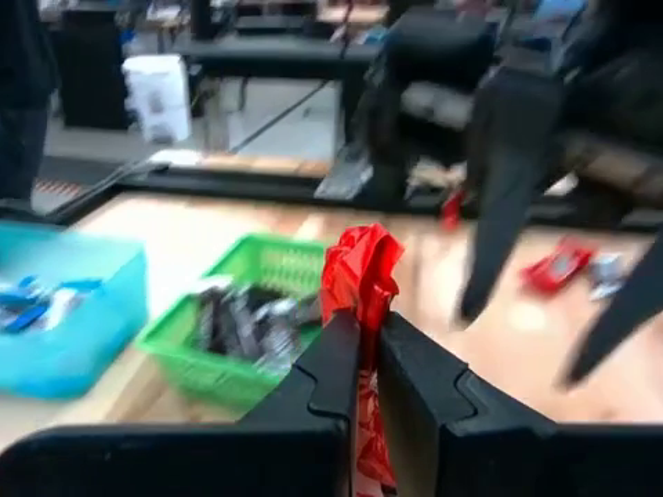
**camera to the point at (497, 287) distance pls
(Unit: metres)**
Approx. 0.417 m.

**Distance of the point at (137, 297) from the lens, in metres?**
Approx. 0.353 m.

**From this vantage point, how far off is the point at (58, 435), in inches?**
Approx. 1.4 in.

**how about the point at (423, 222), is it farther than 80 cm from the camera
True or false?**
False.

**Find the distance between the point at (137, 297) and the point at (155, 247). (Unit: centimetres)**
Approx. 14.1 cm.

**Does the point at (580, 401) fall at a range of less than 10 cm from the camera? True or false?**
False.

